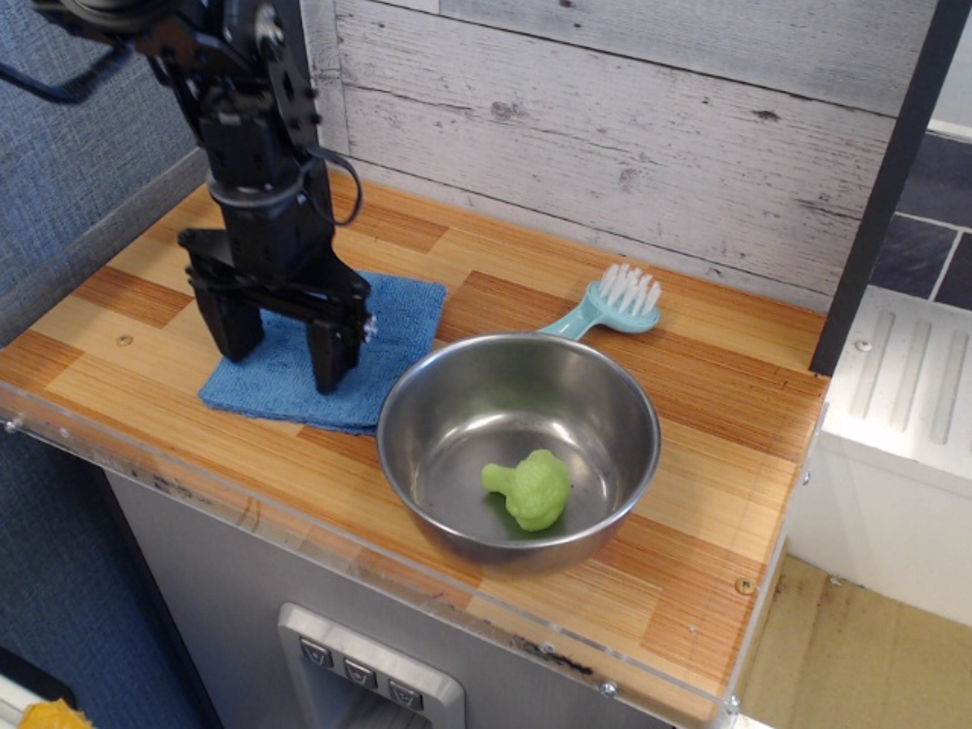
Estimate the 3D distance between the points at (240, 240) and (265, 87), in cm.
6.8
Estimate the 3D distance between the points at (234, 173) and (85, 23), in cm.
9.3
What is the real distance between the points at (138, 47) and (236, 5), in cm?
3.7
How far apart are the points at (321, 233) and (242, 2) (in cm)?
12.7
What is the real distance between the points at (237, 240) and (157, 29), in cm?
12.3
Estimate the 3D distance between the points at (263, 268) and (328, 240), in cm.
3.8
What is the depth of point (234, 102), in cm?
37.4
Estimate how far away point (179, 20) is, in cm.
29.5
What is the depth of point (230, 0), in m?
0.317
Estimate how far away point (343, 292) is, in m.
0.410
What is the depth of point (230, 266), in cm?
42.6
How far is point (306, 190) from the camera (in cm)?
41.0
